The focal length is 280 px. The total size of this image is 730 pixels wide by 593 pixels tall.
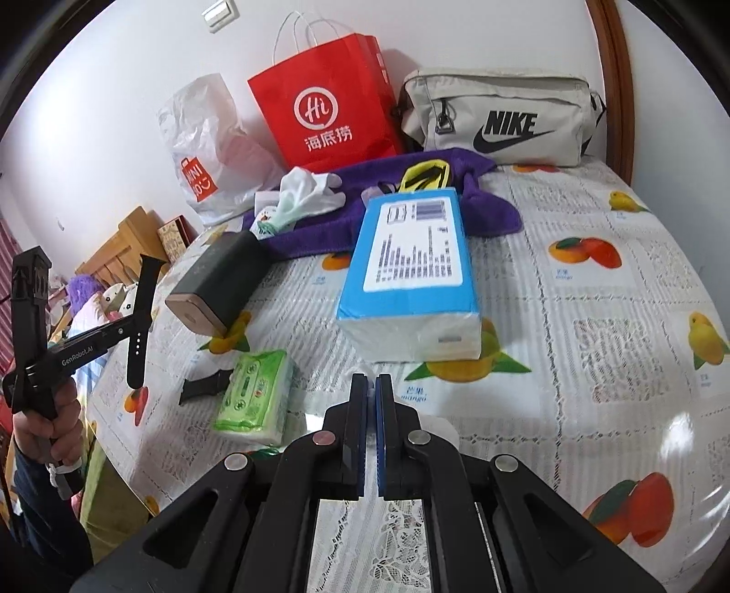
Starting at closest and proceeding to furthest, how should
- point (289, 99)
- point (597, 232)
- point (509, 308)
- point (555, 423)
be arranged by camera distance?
point (555, 423) → point (509, 308) → point (597, 232) → point (289, 99)

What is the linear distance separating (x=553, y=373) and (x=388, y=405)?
13.6cm

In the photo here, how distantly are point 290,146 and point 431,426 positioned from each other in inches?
21.38

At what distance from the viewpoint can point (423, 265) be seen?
18.2 cm

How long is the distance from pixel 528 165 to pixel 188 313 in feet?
1.775

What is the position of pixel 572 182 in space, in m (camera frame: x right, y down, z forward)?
(0.305, -0.193, 0.312)

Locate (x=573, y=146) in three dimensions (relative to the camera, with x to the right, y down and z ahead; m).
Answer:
(0.338, -0.275, 0.318)

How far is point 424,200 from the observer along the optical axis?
9.33 inches

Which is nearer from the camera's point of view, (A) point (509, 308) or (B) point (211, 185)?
(A) point (509, 308)

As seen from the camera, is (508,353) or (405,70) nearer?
(508,353)

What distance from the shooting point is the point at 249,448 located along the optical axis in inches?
7.34

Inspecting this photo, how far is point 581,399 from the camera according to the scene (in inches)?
5.49

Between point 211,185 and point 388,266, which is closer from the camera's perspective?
point 388,266

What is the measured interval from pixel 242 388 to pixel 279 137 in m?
0.484

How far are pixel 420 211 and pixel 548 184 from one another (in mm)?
257

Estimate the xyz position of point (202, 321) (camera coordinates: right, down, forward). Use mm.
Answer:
(-185, 12, 270)

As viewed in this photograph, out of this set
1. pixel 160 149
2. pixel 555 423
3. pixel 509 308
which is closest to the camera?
pixel 555 423

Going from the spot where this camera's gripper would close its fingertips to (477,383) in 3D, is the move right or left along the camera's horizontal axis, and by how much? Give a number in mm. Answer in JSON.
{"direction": "right", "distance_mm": 70}

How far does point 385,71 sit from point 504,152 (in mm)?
274

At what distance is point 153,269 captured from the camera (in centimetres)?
22.6

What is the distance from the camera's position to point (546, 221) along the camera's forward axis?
0.871 feet

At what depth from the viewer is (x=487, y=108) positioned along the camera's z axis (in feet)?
1.069

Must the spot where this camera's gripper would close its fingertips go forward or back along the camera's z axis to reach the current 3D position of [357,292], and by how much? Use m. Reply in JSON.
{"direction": "forward", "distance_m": 0.054}

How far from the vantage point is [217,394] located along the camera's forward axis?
0.757 feet

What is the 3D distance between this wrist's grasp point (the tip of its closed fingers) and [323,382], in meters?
0.090

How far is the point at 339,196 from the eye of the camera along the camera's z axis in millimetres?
394

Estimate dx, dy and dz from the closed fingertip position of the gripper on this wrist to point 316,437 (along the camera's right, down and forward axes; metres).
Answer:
(-0.016, 0.000, -0.056)
